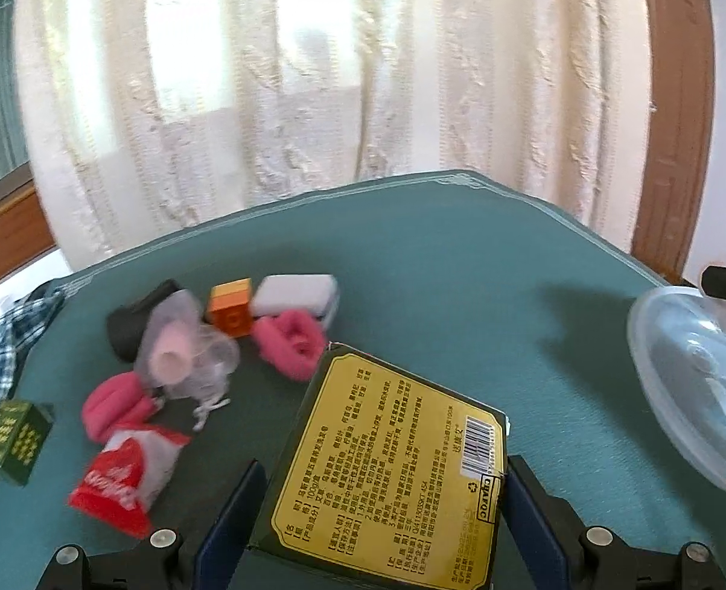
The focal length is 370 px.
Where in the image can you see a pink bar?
[177,348]

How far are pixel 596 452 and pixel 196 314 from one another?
286 mm

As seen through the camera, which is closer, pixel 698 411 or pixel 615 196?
pixel 698 411

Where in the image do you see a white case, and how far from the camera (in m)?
(297, 294), 0.287 m

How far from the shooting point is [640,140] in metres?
0.59

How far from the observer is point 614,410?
0.20 m

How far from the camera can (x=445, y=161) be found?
2.212 feet

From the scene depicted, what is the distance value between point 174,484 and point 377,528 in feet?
0.55

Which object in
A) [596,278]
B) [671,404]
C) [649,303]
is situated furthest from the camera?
[596,278]

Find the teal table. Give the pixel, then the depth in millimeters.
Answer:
(442,276), 349 millimeters

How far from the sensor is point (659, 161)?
3.190ft

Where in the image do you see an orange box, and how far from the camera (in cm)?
(231, 306), 27.8 cm

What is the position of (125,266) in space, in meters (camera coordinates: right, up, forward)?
(-0.349, 0.057, 0.470)

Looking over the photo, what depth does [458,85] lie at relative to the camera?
600 mm

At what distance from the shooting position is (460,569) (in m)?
0.07

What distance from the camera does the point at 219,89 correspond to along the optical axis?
18.21 inches

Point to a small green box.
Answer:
[14, 442]

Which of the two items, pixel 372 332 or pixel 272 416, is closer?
pixel 272 416

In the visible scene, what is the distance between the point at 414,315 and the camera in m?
0.30

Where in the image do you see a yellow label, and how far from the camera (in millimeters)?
[388,469], 86 millimeters

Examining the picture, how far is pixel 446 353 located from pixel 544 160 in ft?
1.85

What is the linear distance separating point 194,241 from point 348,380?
0.48 m

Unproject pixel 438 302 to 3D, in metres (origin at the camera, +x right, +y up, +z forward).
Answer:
(0.064, -0.006, 0.314)
